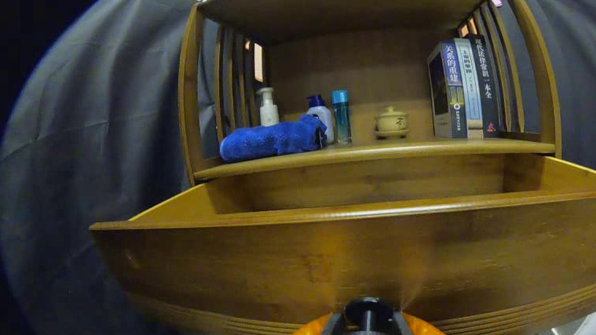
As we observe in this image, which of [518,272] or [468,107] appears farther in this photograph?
[468,107]

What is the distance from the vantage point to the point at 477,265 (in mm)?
105

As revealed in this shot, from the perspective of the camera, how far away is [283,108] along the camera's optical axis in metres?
0.740

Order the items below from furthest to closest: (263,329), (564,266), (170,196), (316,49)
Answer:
(170,196) > (316,49) > (263,329) > (564,266)

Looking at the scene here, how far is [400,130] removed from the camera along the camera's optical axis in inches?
22.52

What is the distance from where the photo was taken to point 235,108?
0.556 m

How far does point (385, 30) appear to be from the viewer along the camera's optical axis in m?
0.598

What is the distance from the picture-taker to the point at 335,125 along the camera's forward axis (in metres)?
0.645

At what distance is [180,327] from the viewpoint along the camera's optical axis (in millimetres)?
200

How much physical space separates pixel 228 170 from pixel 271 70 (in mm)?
497

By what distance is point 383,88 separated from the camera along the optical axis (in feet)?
2.086

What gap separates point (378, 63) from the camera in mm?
628

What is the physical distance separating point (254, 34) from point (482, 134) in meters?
0.616

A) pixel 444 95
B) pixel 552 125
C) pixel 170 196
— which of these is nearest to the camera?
pixel 552 125

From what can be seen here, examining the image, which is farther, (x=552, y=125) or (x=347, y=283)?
(x=552, y=125)

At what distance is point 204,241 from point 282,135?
306mm

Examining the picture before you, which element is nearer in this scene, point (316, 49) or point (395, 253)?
point (395, 253)

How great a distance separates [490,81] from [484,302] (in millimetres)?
486

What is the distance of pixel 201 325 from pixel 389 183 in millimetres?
383

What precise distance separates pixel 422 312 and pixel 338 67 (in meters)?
0.703

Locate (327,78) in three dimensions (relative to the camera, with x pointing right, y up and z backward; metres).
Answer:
(0.069, 0.293, -0.683)

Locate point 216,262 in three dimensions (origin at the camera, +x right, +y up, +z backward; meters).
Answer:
(-0.060, -0.070, -0.155)

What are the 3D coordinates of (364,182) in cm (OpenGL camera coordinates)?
(11.8, -3.0, -43.7)
